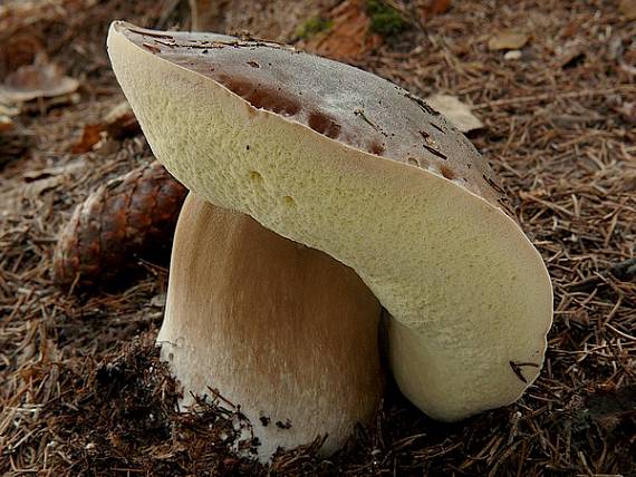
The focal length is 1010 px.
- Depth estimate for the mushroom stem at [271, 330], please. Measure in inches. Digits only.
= 14.0
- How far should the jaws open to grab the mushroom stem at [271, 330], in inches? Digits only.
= 3.0
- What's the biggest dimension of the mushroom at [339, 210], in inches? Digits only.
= 6.5
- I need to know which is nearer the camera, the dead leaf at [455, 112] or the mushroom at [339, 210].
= mushroom
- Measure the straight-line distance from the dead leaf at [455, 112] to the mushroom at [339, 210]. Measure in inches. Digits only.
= 9.9
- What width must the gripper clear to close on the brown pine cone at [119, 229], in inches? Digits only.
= 1.6
